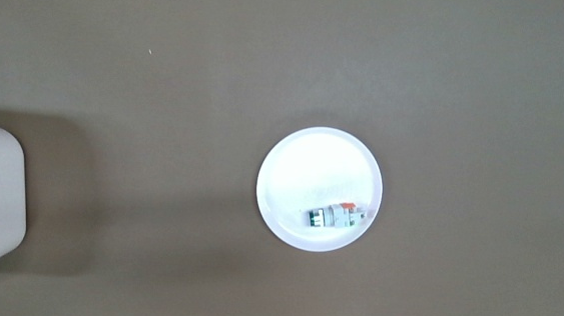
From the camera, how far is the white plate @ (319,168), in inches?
Depth: 22.9 in.

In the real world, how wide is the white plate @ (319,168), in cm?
About 18.6 cm, judging by the image.

